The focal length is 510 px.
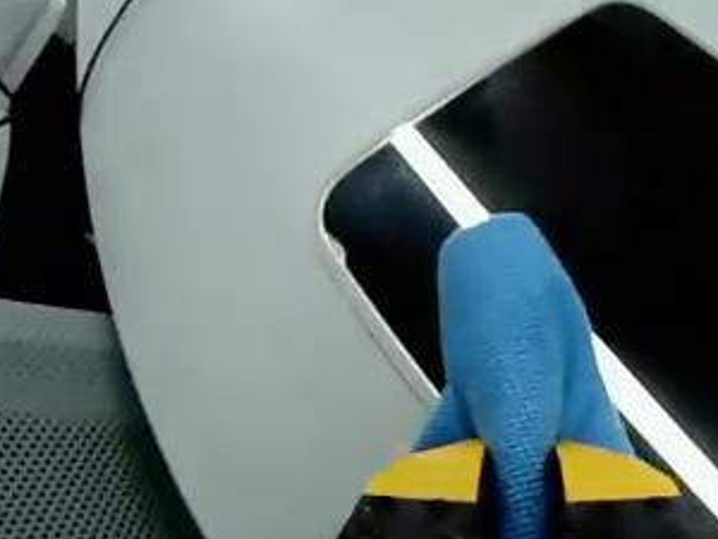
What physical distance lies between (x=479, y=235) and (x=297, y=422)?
82mm

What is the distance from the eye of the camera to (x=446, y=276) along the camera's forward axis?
0.133 metres

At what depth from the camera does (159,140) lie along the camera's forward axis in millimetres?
229

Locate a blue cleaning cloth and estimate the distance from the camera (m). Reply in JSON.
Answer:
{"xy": [515, 353], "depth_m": 0.112}

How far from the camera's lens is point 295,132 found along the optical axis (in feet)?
0.652

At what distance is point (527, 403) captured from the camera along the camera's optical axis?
10.6cm

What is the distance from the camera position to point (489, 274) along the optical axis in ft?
0.411

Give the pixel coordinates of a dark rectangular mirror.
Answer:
[707,281]

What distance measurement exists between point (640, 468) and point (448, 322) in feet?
0.199

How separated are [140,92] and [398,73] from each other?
15.4cm

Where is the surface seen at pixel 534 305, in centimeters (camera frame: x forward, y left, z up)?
(11.9, -4.3, -0.9)

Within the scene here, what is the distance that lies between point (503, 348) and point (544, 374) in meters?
0.011

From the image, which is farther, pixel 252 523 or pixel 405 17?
pixel 405 17

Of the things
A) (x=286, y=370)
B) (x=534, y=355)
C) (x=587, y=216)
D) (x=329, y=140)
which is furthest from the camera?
(x=329, y=140)

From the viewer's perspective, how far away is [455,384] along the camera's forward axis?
0.122m

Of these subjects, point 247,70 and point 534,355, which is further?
point 247,70

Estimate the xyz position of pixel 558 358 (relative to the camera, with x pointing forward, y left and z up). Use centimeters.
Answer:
(11.3, -4.7, -2.2)

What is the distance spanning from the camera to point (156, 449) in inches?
7.63

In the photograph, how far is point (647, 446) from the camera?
0.382 ft
